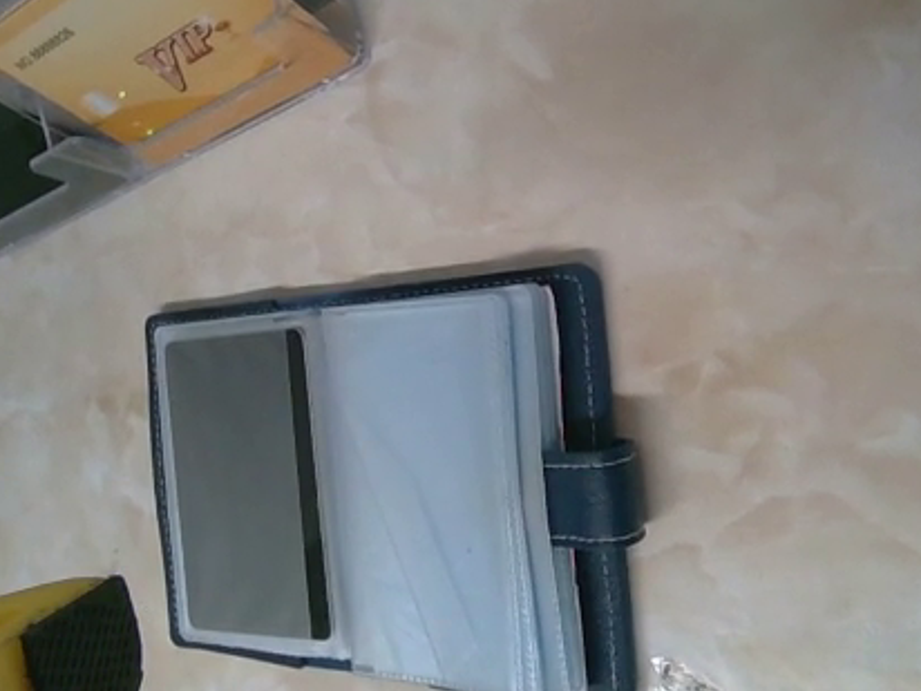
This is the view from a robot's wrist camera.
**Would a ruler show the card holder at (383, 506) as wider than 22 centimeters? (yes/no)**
no

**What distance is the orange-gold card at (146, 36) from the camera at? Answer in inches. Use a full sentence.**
Relative to the camera, the orange-gold card at (146, 36) sits at a depth of 8.9 inches.

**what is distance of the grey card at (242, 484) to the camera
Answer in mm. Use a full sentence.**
Looking through the camera, the grey card at (242, 484) is about 248 millimeters away.

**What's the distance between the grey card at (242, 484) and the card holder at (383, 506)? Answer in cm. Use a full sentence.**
The actual distance between the grey card at (242, 484) and the card holder at (383, 506) is close to 5.2 centimeters.

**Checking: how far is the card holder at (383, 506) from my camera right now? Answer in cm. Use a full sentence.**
In camera coordinates, the card holder at (383, 506) has a depth of 22.2 centimeters.

